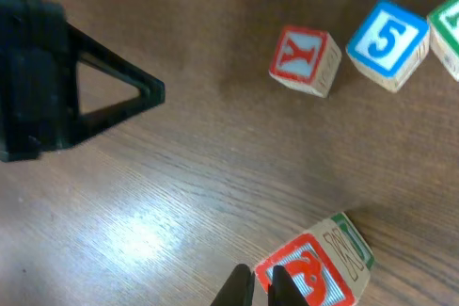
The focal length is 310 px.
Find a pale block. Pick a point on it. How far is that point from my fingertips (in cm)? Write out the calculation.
Where the fingertips would meet: pixel (258, 280), depth ~ 9.5 cm
Pale block: pixel (306, 61), depth ~ 17.5 cm
Ahead = object depth - fingertip depth = 17.5 - 9.5 = 8.0 cm
Right of the fingertips ~ 2.7 cm
Down from the fingertips ~ -9.6 cm
Total distance = sqrt(ahead**2 + right**2 + down**2) = sqrt(8.0**2 + 2.7**2 + (-9.6)**2) = 12.8 cm
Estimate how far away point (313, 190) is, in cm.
20.4
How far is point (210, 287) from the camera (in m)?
0.24
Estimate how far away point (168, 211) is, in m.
0.26
